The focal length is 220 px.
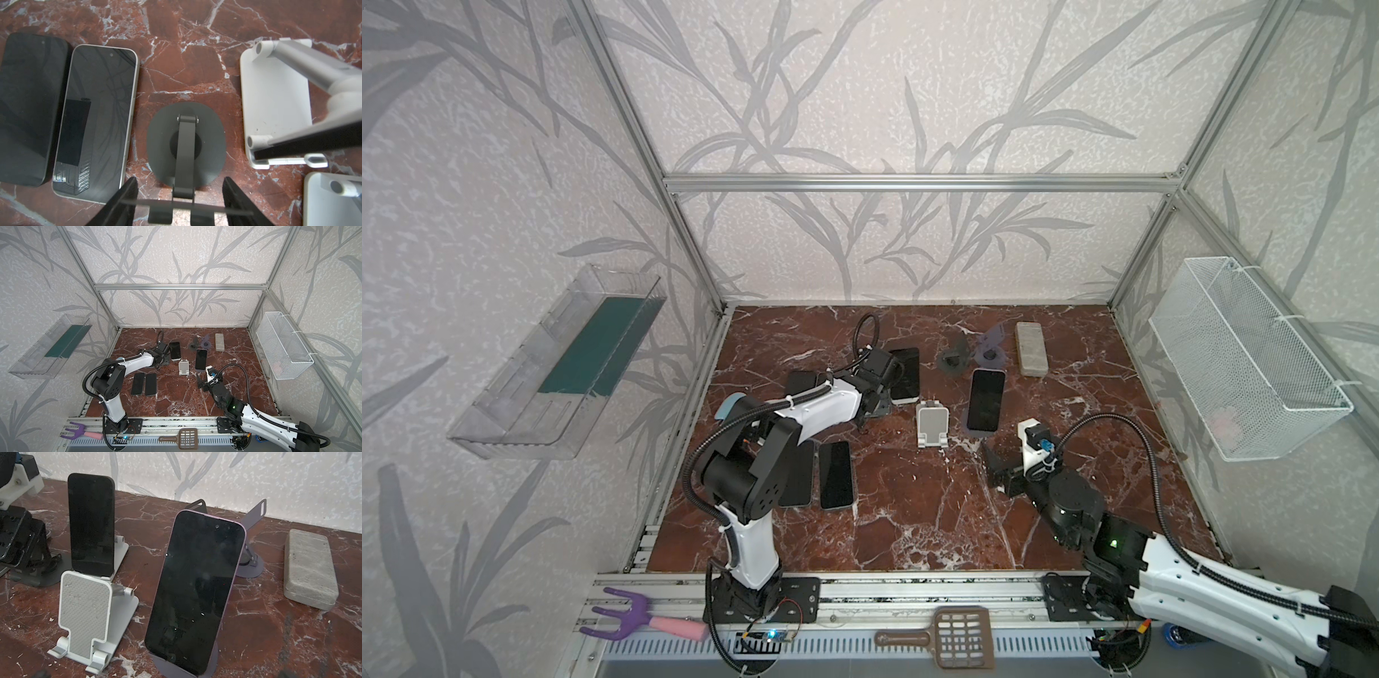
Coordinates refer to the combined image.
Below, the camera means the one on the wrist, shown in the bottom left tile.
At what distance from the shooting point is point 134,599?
1.102 ft

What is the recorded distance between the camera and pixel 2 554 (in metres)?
0.240

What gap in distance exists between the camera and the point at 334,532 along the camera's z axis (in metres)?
0.533

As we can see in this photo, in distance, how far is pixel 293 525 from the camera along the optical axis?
541 mm

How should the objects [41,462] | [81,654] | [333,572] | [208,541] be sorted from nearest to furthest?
[208,541] < [81,654] < [333,572] < [41,462]

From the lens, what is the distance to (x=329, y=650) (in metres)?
0.315

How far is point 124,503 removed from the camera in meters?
0.579

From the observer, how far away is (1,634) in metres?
0.285

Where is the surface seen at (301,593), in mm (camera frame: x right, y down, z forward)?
(178, 39, 357)

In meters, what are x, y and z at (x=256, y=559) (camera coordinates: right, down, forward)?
(0.136, -0.010, 0.424)

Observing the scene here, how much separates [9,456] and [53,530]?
0.980 ft

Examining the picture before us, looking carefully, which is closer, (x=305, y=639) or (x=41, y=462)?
(x=305, y=639)

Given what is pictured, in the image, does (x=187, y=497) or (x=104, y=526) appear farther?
(x=187, y=497)

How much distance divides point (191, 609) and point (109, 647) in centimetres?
12.3

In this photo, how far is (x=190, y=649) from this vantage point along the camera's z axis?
22.9cm

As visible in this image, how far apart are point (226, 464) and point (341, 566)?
1.066 feet

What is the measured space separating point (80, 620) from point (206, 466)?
1.579 ft
